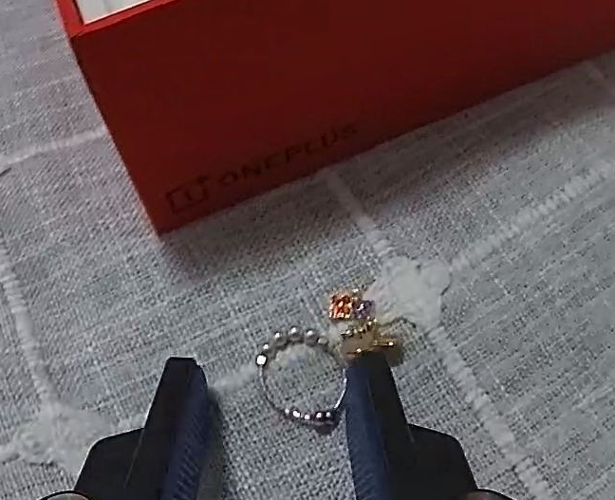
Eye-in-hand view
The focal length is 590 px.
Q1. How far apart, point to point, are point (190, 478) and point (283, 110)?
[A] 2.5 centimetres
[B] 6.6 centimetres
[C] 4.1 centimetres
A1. [B] 6.6 centimetres

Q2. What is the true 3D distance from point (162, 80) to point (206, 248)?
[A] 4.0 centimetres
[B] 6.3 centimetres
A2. [A] 4.0 centimetres

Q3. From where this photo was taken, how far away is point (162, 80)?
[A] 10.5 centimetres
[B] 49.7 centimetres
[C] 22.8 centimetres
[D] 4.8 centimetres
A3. [A] 10.5 centimetres

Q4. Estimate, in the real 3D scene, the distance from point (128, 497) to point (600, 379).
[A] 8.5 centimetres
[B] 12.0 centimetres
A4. [A] 8.5 centimetres

